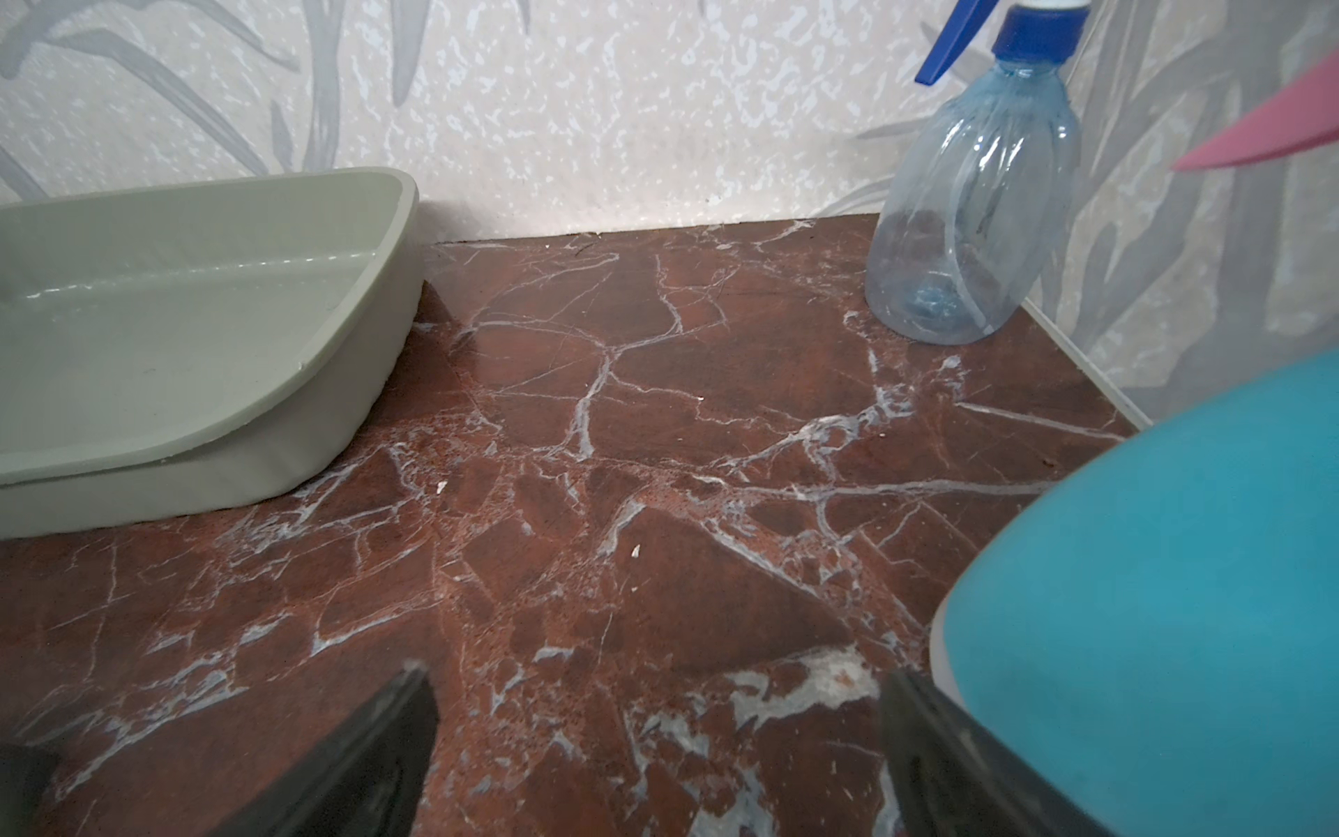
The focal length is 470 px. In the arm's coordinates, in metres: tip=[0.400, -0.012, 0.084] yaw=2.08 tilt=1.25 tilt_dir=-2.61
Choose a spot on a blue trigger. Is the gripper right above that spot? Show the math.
Blue trigger: pixel (959, 40)
Going straight down, the gripper lands at: (675, 776)
Gap right in the image ≈ 0.123 m
Gap up in the image ≈ 0.204 m
Image right, in the arm's axes = (cos(yaw), sin(yaw)) = (cos(2.08), sin(2.08)) = (-0.487, 0.873)
Image up, in the arm's axes = (-sin(yaw), cos(yaw)) = (-0.873, -0.487)
Move = gap right × image right + gap up × image up = 0.123 × (-0.487, 0.873) + 0.204 × (-0.873, -0.487) = (-0.238, 0.008) m
Target = tip + move = (0.400, -0.012) + (-0.238, 0.008) = (0.162, -0.004) m
Length of the move = √((-0.238)² + 0.008²) = 0.238 m
Lined up (within 0.02 m)? 0.238 ≥ 0.02, so no
